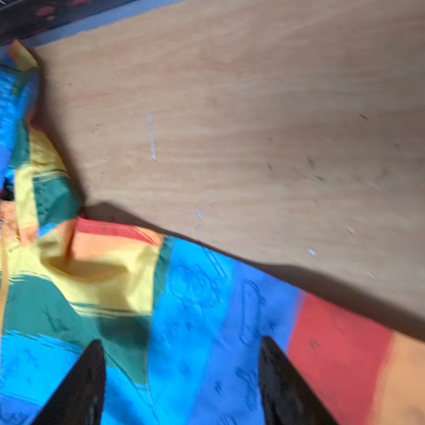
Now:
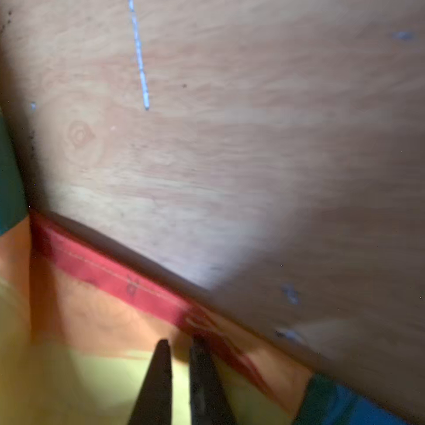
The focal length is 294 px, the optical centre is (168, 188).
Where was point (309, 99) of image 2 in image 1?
[197, 160]
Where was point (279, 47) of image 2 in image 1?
[189, 146]
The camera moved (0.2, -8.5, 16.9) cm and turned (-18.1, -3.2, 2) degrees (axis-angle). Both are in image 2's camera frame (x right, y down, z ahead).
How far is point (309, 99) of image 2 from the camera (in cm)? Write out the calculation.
Match in image 1: (197, 160)
Lens distortion: small, but non-square pixels can throw off triangulation
Depth by eye ≈ 7.8 cm
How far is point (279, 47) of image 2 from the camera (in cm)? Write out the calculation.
Match in image 1: (189, 146)
Lens distortion: small, but non-square pixels can throw off triangulation
Depth by eye ≈ 8.0 cm
